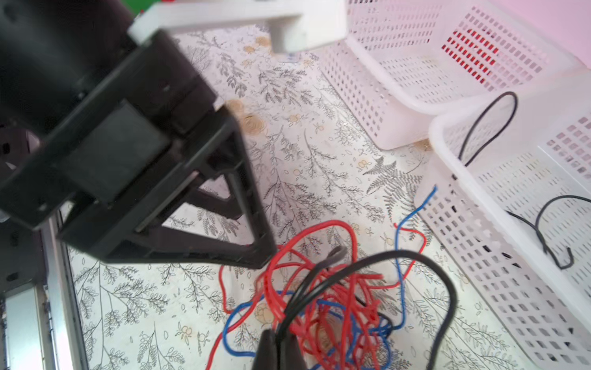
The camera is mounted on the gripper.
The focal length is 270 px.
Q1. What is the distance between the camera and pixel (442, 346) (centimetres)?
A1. It's 25.8 cm away.

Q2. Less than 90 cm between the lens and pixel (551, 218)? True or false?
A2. True

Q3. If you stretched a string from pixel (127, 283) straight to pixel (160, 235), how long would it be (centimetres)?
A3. My estimate is 17.9 cm.

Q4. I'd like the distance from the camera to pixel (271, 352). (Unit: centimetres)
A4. Maybe 7.8 cm.

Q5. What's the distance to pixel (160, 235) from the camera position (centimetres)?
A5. Around 10.0 cm.

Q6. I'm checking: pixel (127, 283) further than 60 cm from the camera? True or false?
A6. False

